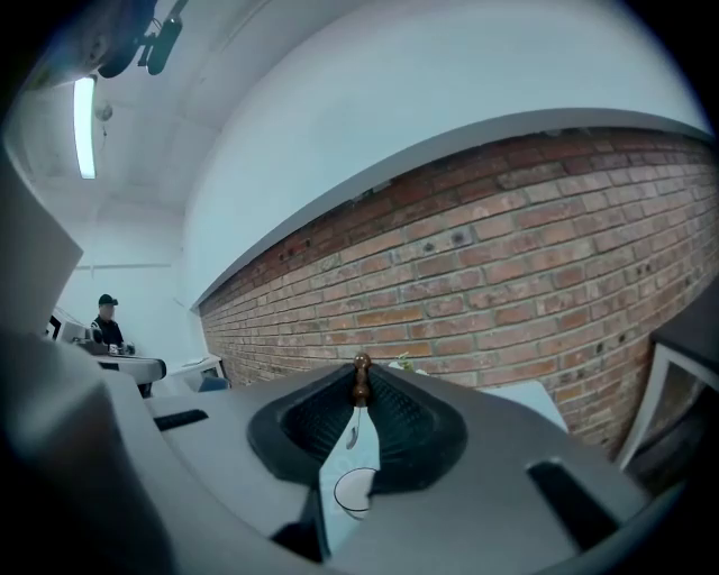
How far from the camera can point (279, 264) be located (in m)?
0.78

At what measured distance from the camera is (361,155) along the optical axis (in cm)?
38.5

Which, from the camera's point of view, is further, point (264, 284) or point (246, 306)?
point (246, 306)

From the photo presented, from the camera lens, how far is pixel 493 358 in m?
0.37

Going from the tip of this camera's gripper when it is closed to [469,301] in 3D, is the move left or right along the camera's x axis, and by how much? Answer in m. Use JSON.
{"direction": "right", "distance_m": 0.296}

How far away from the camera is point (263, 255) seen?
854mm

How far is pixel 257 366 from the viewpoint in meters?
1.00

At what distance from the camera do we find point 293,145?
51.2cm

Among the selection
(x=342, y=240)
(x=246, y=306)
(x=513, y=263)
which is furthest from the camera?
(x=246, y=306)

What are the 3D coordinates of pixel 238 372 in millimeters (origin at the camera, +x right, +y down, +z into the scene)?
(-1105, 808, 1242)

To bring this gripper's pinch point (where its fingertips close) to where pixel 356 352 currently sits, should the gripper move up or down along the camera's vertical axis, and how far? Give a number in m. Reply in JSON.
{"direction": "down", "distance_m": 0.196}

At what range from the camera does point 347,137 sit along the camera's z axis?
40.0 cm

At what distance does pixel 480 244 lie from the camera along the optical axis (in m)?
0.38

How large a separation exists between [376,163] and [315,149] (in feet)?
0.82

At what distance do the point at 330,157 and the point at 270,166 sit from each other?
0.35m

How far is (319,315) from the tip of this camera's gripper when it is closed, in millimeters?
589

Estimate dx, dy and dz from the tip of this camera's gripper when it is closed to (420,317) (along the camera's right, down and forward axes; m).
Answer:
(0.182, 0.045, 0.366)

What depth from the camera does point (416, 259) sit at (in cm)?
47.3

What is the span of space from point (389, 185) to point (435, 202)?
158 mm

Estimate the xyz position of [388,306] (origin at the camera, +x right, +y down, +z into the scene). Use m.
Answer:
(0.087, 0.071, 0.522)

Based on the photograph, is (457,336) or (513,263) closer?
(513,263)

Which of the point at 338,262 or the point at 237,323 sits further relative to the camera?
the point at 237,323

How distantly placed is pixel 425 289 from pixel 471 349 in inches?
8.52

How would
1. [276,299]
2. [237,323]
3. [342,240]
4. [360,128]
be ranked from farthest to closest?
[237,323] > [276,299] > [342,240] > [360,128]

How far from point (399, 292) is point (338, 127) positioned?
1.809 ft

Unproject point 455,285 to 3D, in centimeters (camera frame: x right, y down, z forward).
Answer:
(25.6, 0.6, 42.2)

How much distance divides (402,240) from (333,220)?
28.0 cm
